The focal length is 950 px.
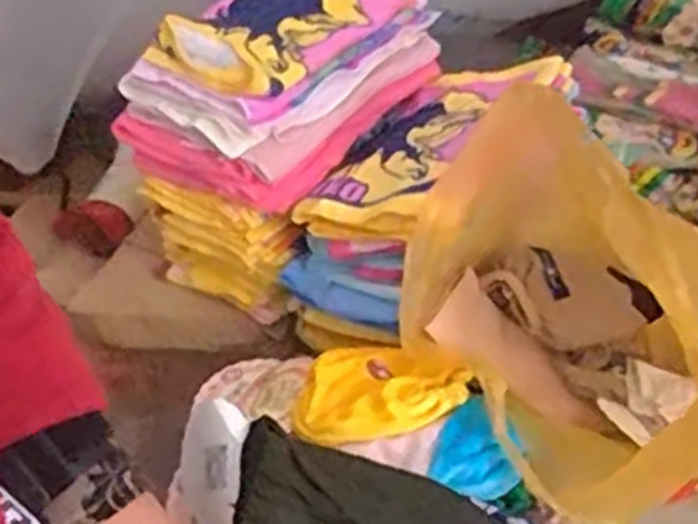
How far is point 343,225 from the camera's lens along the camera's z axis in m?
0.86

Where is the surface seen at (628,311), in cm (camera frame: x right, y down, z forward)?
(25.5, 4.7, 90.3)

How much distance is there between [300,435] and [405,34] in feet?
1.53

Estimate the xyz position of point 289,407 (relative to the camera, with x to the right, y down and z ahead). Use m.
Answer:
(-0.052, 0.127, 0.821)

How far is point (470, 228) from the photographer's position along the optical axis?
853mm

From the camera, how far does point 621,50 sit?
1.25m

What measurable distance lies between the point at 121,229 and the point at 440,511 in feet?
1.98

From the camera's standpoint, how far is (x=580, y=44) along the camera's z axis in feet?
4.16

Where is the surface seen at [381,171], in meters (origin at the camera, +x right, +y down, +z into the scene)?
(0.030, -0.086, 0.928)

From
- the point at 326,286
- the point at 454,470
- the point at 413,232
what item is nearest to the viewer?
the point at 454,470

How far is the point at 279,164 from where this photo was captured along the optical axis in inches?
34.60

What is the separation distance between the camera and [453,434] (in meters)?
0.75

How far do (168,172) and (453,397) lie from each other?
13.93 inches

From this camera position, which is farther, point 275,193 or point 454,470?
point 275,193

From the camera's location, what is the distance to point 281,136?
0.89 m

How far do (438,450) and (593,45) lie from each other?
0.71m

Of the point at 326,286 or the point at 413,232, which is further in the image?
the point at 326,286

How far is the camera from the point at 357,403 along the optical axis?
0.77 metres

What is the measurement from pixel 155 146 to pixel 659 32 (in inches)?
26.44

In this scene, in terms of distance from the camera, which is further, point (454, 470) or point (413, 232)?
point (413, 232)

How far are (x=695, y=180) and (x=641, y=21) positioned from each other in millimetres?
279

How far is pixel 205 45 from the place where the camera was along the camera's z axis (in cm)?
89.8

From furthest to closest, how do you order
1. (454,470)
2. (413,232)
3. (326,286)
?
1. (326,286)
2. (413,232)
3. (454,470)
